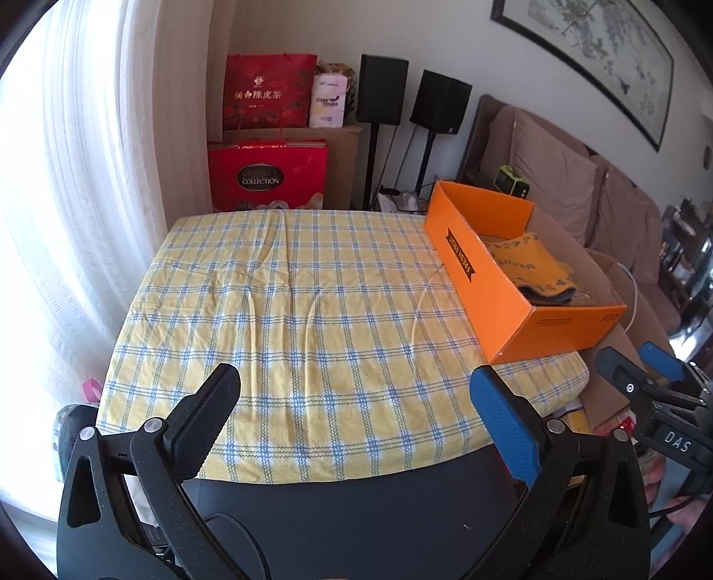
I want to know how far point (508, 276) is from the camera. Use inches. The camera is 11 in from point (508, 276).
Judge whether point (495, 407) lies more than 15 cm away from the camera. No.
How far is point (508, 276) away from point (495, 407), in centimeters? It comes to 24 cm.
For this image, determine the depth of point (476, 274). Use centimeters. 30 cm from the camera.
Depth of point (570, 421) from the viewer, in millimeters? Roughly 304 mm from the viewpoint.
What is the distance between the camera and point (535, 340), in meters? It's about 0.25 m away.
